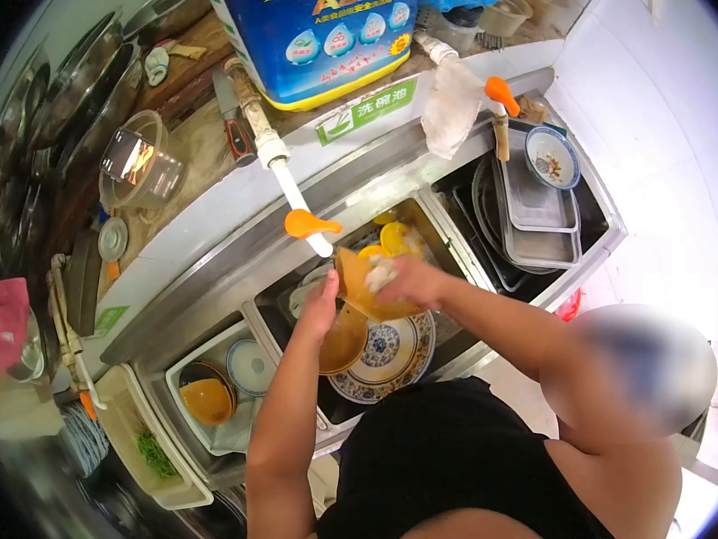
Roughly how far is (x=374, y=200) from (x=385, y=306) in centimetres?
31.6

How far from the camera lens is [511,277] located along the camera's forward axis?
2.348 feet

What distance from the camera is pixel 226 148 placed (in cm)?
37.7

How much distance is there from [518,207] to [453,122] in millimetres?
366

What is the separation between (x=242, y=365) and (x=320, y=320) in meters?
0.539

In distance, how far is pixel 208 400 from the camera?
29.32 inches

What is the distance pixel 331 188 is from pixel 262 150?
0.260 meters

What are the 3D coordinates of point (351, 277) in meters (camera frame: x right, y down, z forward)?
(-0.012, 0.014, 0.475)

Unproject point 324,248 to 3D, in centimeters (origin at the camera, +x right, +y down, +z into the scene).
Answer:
(-4.3, -2.7, 34.6)

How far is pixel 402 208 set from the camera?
834 mm

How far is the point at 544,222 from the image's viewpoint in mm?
633

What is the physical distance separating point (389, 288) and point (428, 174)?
1.350 feet

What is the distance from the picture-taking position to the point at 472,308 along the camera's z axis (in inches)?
14.60

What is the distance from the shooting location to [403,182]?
678 millimetres

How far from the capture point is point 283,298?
2.802 feet

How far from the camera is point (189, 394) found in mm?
738

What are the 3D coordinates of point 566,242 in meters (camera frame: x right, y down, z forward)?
(0.593, -0.078, 0.626)

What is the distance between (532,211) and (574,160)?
224mm
